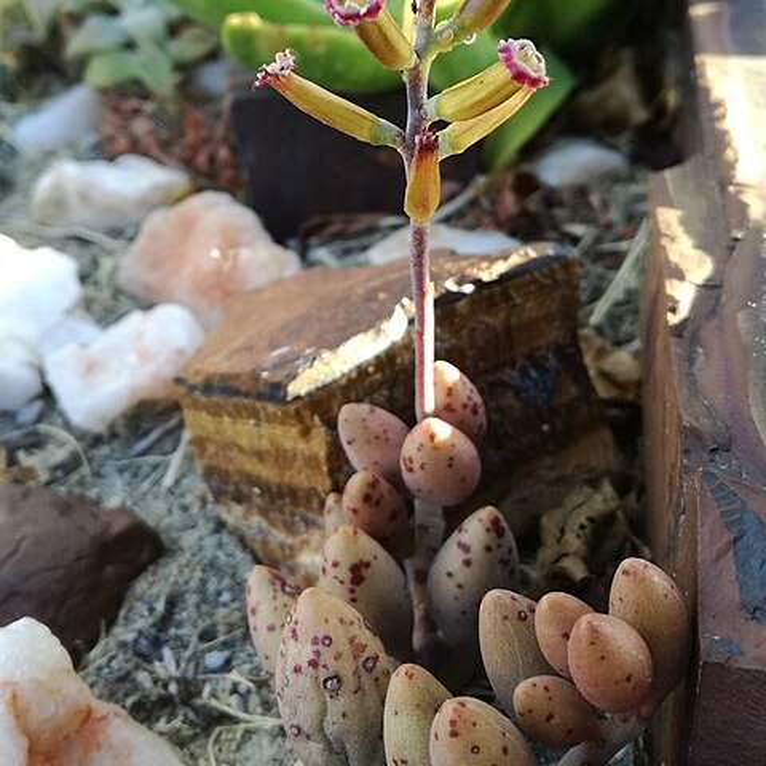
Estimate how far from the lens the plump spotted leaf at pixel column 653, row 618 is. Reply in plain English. That's 17.9 cm.
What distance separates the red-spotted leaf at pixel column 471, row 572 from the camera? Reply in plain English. Maybe 20.0 cm.
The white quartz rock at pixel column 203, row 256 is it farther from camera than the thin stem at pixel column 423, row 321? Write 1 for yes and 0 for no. 1
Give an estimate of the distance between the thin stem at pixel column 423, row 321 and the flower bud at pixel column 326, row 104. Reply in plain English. About 2.6 cm apart.
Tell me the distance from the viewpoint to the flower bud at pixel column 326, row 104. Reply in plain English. That's 18.1 cm.
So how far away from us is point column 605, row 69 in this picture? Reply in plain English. Looks like 33.4 cm.
